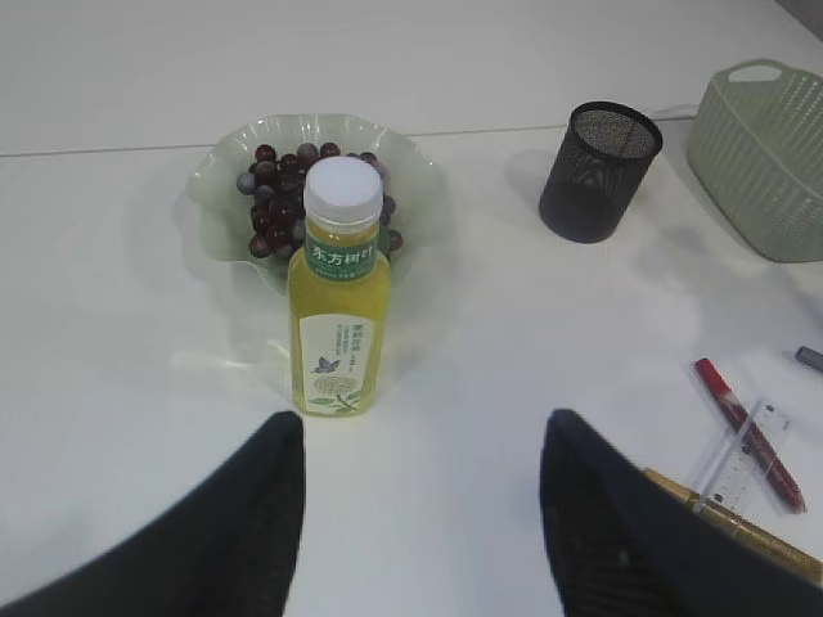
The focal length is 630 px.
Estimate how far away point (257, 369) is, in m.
0.479
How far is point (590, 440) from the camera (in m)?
0.104
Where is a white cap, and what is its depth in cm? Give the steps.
Pixel: (343, 187)
Endpoints: (305, 186), (382, 195)
Size in pixels = √((382 − 305)² + (195 − 186)²) = 78 px
True size ≈ 3.9 cm
Distance = focal length × true size / size in pixels = 630 × 3.9 / 78 = 31.5 cm
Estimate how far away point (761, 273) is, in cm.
61.3
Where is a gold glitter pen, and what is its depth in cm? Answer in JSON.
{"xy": [738, 526], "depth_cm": 43.8}
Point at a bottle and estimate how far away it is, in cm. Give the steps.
Pixel: (338, 273)
Endpoints: (288, 286), (388, 286)
Size in pixels = 388 − 288 = 100 px
True size ≈ 5.8 cm
Distance = focal length × true size / size in pixels = 630 × 5.8 / 100 = 36.5 cm
